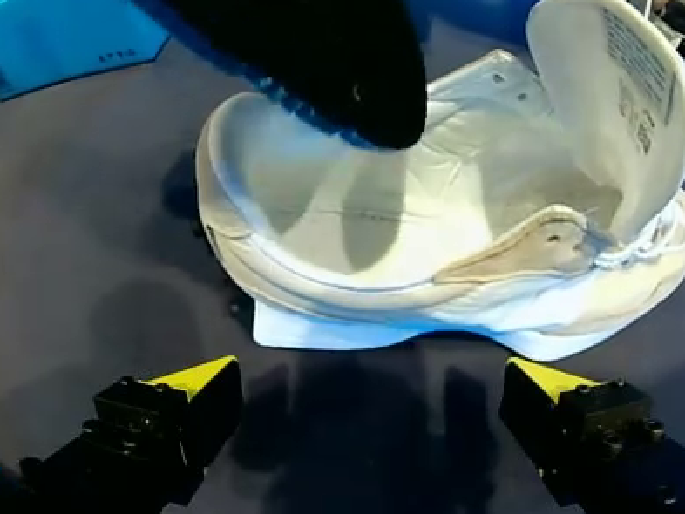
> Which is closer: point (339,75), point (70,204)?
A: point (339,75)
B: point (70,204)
A
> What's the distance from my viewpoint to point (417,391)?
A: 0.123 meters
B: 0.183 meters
B
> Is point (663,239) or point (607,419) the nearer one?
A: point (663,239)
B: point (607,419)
B
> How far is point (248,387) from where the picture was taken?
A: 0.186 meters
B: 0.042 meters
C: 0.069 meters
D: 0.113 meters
A
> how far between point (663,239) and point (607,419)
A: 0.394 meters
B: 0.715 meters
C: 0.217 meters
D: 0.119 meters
D
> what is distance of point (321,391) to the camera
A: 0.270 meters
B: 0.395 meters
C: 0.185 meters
C
